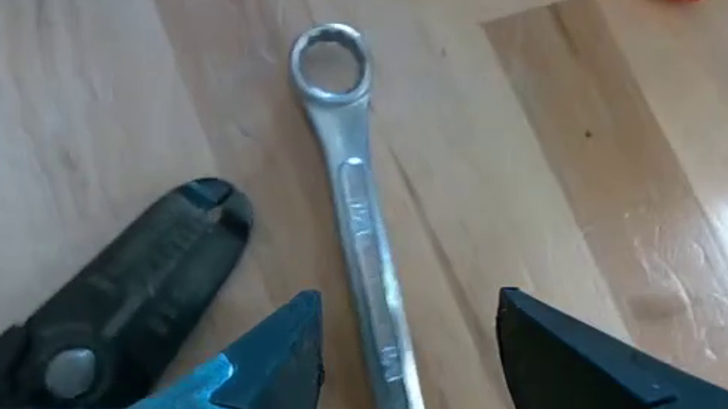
what is distance between the black pliers at (107,323) and the silver wrench at (359,213)
Answer in centimetres.
=> 6.1 cm
How much distance separates the camera from the spot at (645,237) in centimetres?
=> 14.1 cm
Estimate the distance that separates the spot at (645,237) and the spot at (301,399). Answer in centimetres.
=> 11.4 cm
What's the length of the vector from the spot at (218,18) to the spot at (311,321) in centimetres?
=> 8.9 cm
Depth reading at the spot at (218,18) in centimetres?
=> 13.2 cm
Can you tell me whether the black pliers at (107,323) or the silver wrench at (359,213) is closer to the camera?
=> the black pliers
